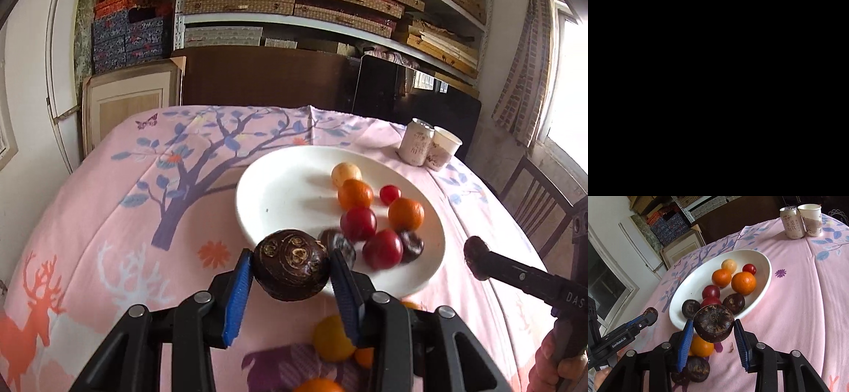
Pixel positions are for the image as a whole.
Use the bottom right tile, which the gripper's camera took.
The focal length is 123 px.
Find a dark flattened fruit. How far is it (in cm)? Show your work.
Position in the image: (714, 323)
Edges: (697, 334), (731, 312)
Size in the image = sqrt((731 - 697)**2 + (334 - 312)**2) = 40 px
Physical size ~ 4.0 cm
Distance = focal length * physical size / size in the image = 123 * 4.0 / 40 = 12.3 cm
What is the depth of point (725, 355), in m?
0.17
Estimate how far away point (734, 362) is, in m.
0.16
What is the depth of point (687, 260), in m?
0.61
